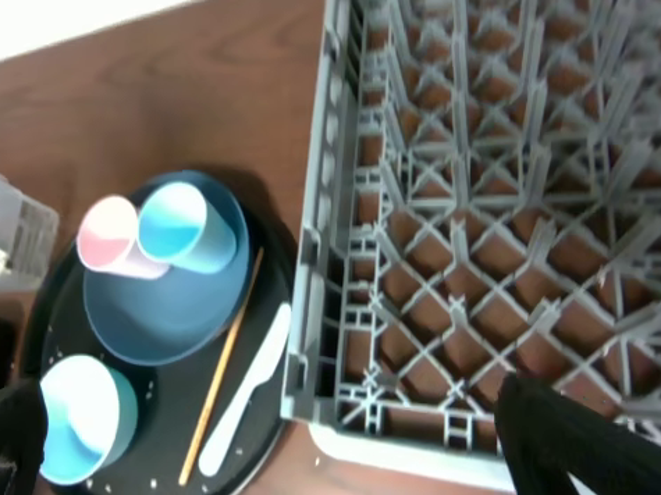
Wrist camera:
> Does the pale pink cup come after or before the image centre in a left-to-right scan?
Before
> Would shoving the pale pink cup leftward bring it closer to the middle of the picture?
No
